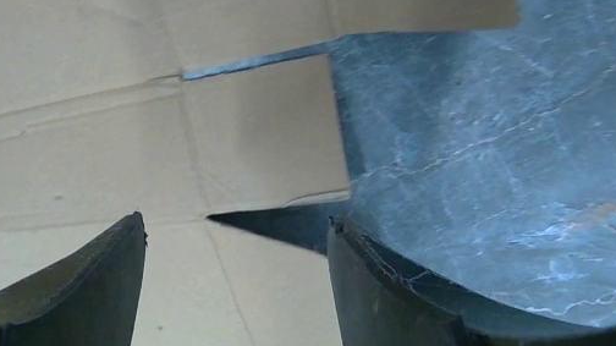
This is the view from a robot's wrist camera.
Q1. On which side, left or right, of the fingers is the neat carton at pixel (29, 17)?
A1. It's left for the neat carton at pixel (29, 17).

